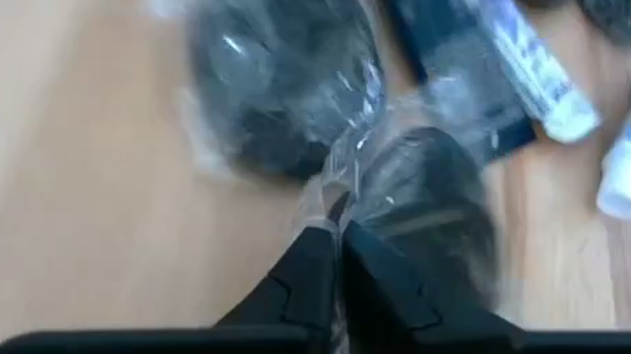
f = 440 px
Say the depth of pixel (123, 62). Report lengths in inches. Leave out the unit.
6.8
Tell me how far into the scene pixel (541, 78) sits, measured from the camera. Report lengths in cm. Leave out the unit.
19.8
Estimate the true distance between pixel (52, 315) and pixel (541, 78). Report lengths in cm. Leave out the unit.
21.2
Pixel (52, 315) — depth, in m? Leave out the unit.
0.139
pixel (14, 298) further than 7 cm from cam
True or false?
true
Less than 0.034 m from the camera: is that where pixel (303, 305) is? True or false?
false
